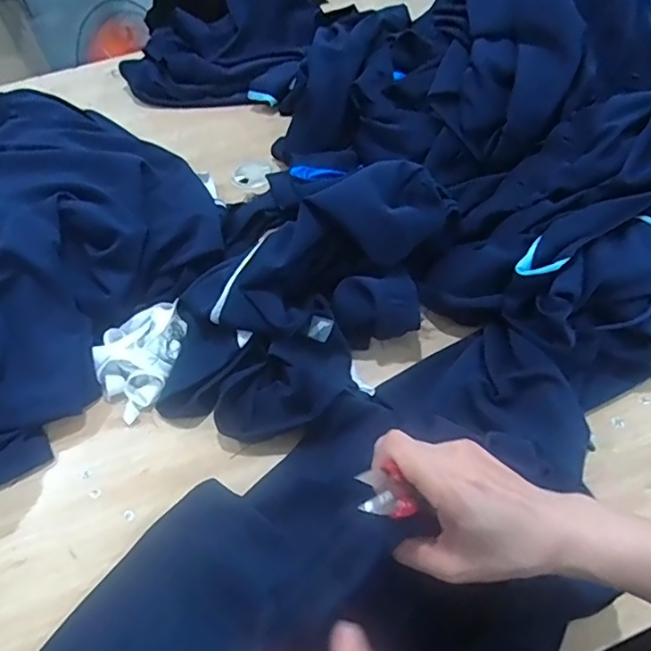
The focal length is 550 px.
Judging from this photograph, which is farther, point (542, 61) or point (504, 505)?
point (542, 61)

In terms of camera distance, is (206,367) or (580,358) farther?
(206,367)

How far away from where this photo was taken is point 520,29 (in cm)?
60.6

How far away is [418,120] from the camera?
2.168 ft

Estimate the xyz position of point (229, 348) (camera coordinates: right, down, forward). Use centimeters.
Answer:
(-10.4, 2.5, 59.0)

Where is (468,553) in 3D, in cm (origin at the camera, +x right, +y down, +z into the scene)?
(7.9, 12.6, 30.3)

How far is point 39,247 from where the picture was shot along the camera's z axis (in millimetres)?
575

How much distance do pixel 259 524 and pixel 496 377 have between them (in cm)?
25.8

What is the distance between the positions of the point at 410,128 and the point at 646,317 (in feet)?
1.128

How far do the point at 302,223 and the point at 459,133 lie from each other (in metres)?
0.227

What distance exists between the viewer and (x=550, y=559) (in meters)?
0.300

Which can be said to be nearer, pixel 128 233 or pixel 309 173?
pixel 128 233

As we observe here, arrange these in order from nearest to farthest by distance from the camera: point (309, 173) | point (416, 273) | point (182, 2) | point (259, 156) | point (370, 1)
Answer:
point (416, 273)
point (309, 173)
point (259, 156)
point (182, 2)
point (370, 1)

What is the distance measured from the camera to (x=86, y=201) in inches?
24.04

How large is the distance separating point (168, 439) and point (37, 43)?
206.0 cm

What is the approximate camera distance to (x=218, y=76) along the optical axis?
0.899 meters

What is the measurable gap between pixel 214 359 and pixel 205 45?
63.3 cm

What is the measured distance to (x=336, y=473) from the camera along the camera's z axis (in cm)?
50.0

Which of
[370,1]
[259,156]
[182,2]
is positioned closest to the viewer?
[259,156]

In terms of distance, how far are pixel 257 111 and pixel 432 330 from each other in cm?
51.9

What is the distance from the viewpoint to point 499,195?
0.624 m

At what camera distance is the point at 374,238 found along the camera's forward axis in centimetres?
56.2

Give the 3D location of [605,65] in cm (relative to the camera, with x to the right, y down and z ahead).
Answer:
(30.8, -28.6, 60.2)
